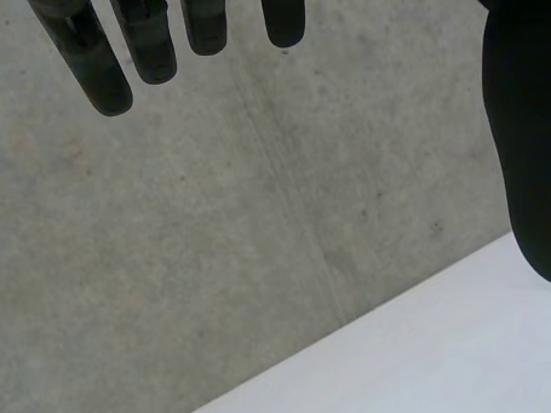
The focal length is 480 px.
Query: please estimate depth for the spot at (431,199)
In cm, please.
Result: 78.1 centimeters
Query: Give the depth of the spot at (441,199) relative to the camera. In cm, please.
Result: 78.6 centimeters
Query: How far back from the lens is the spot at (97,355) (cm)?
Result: 65.7 centimeters
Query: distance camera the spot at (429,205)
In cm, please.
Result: 78.0 centimeters
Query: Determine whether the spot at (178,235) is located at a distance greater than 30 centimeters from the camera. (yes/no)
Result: yes
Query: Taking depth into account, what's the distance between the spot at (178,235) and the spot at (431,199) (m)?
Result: 0.413 meters
